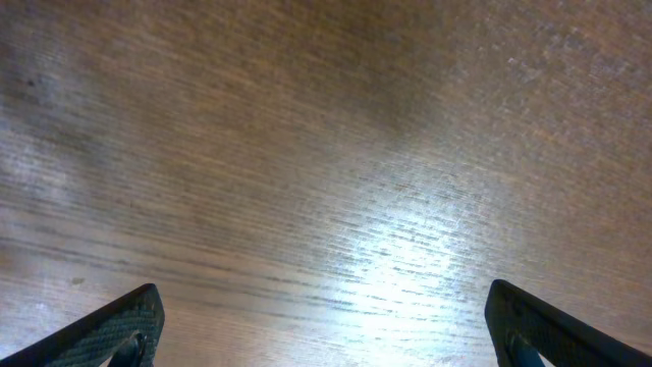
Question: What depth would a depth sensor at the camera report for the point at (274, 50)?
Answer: 95 mm

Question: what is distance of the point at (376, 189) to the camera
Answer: 120 mm

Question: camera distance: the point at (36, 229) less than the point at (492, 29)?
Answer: No

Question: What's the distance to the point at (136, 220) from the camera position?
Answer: 118 mm

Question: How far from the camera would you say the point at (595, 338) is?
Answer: 63 mm

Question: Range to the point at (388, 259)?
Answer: 136 mm

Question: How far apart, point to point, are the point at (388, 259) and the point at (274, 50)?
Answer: 90 mm

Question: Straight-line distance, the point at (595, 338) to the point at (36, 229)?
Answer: 166 mm

